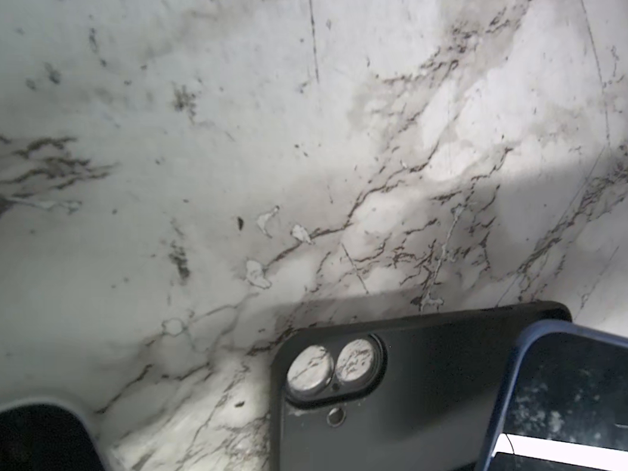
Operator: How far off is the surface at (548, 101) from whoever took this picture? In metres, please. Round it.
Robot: 0.18 m
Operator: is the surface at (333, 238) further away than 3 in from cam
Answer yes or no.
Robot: yes
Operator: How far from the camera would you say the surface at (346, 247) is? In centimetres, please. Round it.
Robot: 14 cm
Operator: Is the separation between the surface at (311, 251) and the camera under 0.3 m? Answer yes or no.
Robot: yes
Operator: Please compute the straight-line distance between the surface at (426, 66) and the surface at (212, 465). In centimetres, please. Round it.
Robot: 15 cm
